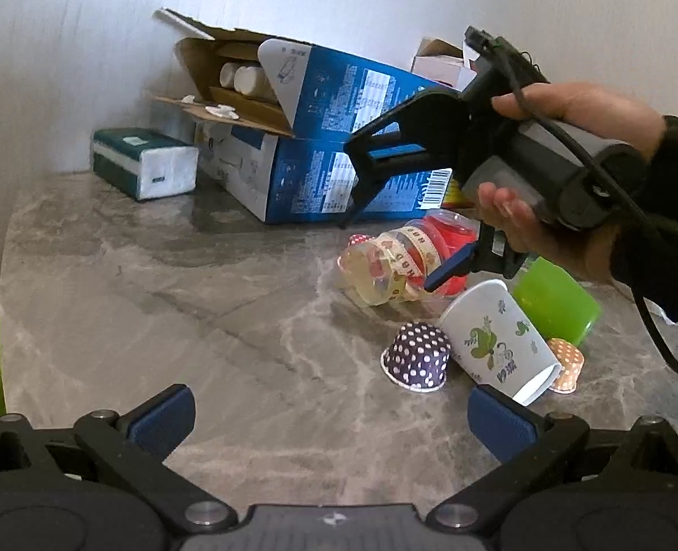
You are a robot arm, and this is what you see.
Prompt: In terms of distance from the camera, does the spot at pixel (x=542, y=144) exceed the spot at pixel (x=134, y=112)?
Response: no

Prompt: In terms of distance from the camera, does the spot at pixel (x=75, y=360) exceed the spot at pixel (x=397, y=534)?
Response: yes

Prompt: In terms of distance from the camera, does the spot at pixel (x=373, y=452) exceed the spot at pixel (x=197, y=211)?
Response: no

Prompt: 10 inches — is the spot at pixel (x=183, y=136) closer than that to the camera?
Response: no

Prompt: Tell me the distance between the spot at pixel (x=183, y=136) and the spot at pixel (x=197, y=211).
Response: 7.9 inches

